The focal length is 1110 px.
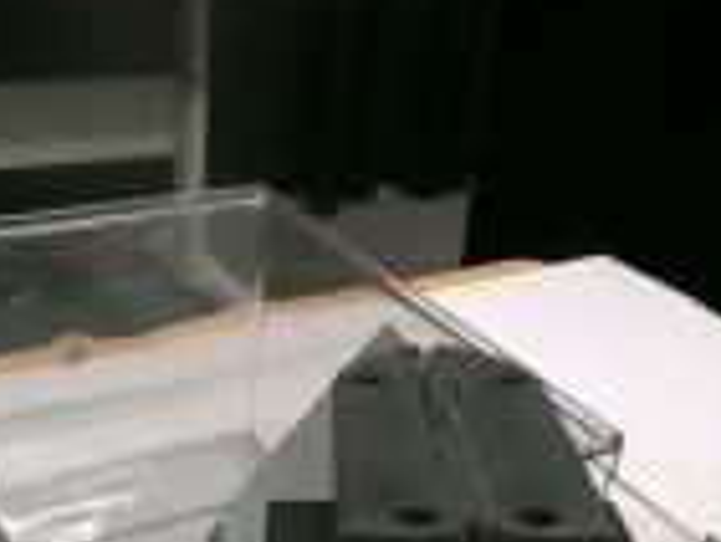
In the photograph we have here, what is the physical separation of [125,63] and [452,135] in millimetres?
886

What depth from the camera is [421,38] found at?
2.461 meters

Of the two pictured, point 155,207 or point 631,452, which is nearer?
point 155,207

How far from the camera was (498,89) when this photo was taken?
1575mm

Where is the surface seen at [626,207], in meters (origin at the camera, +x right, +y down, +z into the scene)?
(0.362, -0.084, 1.549)

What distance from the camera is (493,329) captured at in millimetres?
585

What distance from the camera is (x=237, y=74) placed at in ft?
7.446

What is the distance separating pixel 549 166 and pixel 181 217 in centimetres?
122.3

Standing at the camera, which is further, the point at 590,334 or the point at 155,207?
the point at 590,334

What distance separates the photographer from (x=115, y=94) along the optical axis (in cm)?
193.3

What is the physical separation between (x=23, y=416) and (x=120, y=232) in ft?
0.248

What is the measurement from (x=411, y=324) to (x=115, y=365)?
121 millimetres

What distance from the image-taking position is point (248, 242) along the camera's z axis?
1.360 ft

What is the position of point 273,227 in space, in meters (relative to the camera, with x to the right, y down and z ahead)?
(-0.032, -0.015, 0.410)

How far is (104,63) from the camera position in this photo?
1.946 m

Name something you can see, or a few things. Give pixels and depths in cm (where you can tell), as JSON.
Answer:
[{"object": "thin white packet", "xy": [319, 452]}, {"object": "box", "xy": [79, 345], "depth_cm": 39.0}]

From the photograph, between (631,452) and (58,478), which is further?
(631,452)

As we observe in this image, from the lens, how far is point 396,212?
8.497 feet
